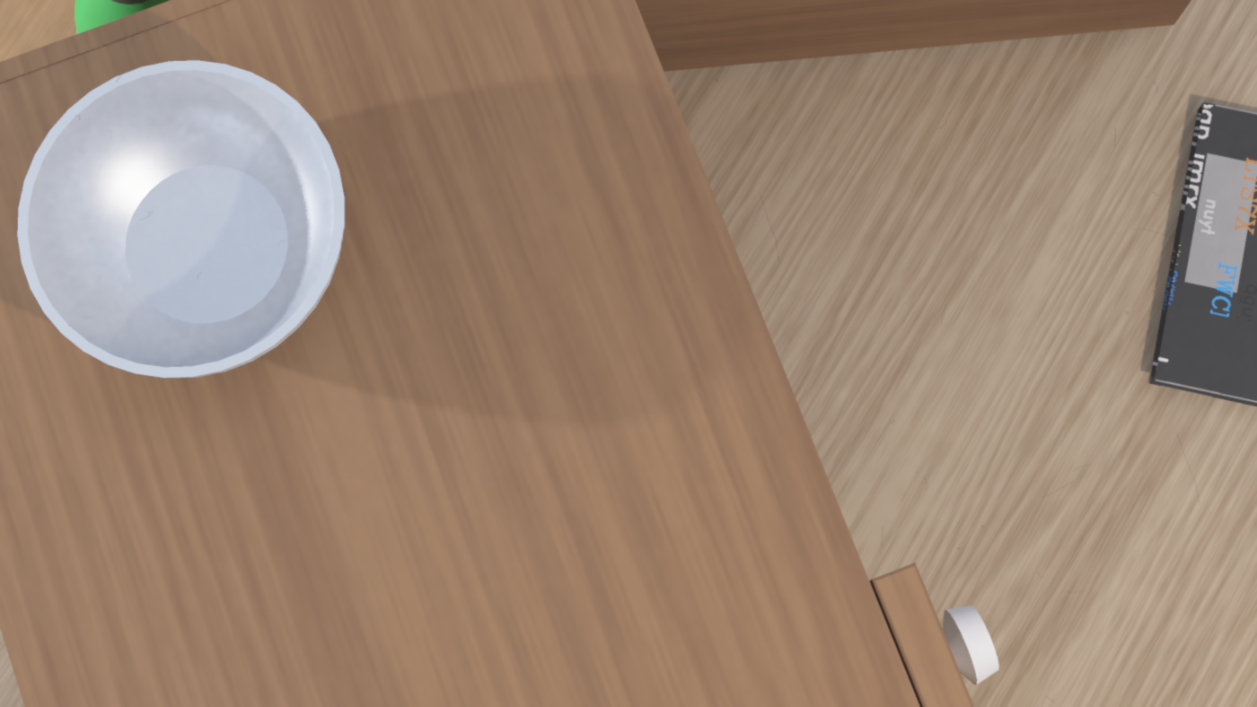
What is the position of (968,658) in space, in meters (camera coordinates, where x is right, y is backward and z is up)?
(0.116, -0.659, -0.105)

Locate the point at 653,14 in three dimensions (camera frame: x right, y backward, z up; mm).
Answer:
(10, -756, 133)

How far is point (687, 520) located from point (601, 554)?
2.8cm

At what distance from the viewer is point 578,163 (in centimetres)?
60.0

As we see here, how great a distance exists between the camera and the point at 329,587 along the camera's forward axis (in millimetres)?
576

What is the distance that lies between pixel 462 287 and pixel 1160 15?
0.368 m

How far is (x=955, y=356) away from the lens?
797mm

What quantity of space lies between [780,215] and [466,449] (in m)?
0.268

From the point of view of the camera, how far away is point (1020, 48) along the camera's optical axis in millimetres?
823

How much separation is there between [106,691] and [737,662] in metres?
0.187

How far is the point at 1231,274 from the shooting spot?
791mm

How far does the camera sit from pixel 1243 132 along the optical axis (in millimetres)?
803

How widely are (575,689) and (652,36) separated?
1.019 feet

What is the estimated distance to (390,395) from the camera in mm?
587

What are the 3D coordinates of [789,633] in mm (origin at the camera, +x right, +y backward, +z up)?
(48, -570, -83)

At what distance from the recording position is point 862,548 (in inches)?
30.81

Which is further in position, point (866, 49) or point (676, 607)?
point (866, 49)

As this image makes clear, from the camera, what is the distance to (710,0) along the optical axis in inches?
29.37

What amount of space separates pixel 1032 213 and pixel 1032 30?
7.7 centimetres

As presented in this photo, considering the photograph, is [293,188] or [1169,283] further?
[1169,283]
